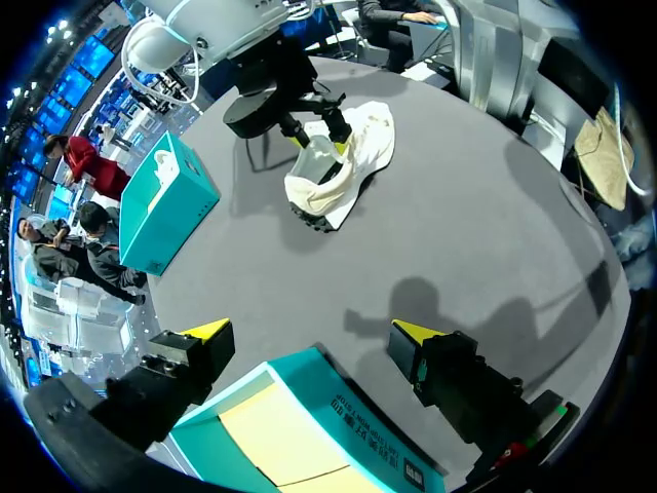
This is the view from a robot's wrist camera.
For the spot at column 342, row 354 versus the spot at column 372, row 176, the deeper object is the spot at column 372, row 176.
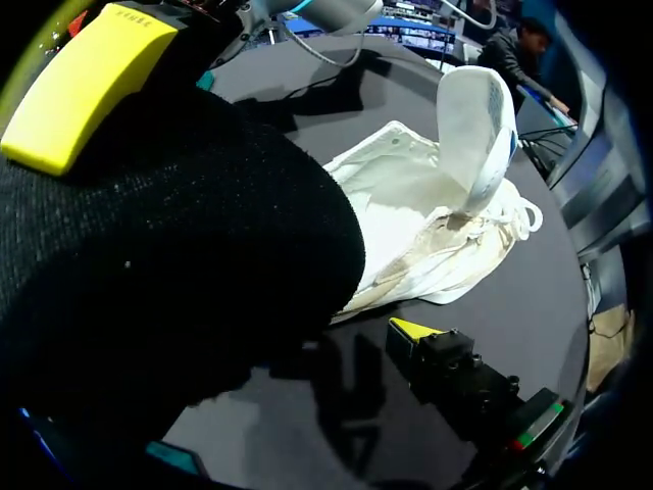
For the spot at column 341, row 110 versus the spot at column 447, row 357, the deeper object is the spot at column 341, row 110.
